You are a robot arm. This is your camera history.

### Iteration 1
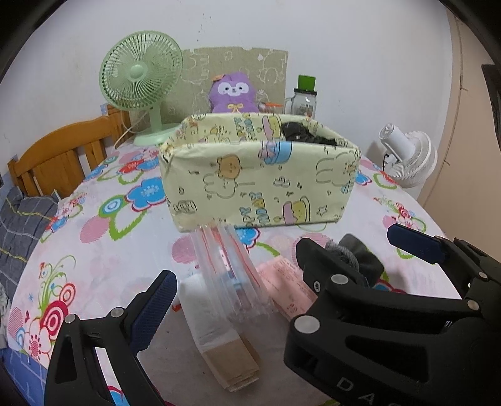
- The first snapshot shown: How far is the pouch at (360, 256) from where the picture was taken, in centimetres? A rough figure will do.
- roughly 14 cm

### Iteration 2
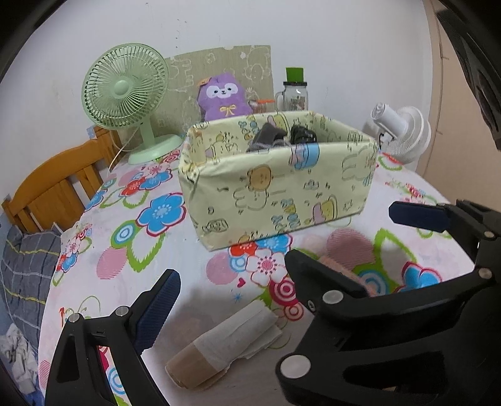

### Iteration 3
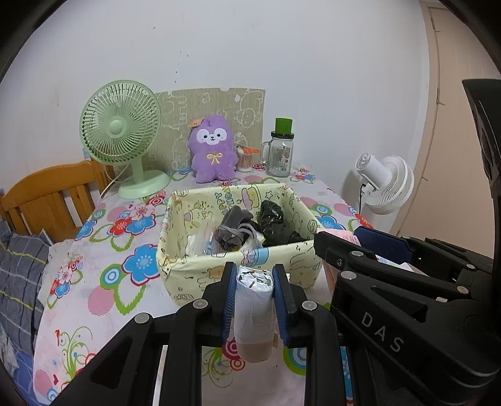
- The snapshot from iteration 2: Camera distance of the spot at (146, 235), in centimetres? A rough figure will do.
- roughly 23 cm

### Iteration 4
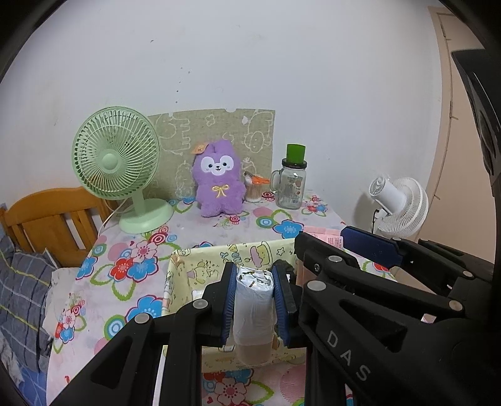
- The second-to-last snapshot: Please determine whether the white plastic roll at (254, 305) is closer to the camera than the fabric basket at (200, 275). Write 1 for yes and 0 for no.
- 1
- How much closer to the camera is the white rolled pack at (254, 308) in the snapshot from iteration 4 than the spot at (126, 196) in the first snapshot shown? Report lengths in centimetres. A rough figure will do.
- 17 cm
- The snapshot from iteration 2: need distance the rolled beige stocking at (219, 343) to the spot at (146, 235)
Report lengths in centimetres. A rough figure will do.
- roughly 18 cm
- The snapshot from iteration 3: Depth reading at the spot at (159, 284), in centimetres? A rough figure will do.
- roughly 26 cm
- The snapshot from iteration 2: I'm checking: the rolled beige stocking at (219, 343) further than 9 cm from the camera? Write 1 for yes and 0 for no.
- 1
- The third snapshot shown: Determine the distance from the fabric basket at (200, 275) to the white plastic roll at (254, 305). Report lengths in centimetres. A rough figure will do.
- roughly 11 cm
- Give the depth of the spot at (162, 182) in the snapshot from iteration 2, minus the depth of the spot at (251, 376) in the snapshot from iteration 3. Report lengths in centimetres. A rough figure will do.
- 17 cm
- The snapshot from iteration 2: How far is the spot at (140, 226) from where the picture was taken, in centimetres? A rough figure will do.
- roughly 24 cm
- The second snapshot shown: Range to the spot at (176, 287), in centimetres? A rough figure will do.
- roughly 11 cm
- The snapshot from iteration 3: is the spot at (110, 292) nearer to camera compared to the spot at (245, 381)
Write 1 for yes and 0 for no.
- 0
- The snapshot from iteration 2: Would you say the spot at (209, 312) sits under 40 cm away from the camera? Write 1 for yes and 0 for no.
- 1
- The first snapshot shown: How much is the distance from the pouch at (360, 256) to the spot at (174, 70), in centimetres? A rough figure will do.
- roughly 51 cm
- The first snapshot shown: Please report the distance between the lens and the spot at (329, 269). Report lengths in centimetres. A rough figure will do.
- roughly 8 cm
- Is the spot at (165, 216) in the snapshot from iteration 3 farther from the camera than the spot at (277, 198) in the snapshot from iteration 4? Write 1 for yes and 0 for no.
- 0
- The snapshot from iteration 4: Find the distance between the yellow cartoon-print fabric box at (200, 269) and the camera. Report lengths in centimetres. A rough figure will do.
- roughly 28 cm
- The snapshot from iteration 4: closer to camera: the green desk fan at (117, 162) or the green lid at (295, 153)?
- the green desk fan
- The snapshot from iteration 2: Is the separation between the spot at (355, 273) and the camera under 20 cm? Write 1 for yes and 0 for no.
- 1
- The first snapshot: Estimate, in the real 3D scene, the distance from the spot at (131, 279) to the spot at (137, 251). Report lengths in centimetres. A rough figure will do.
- roughly 4 cm
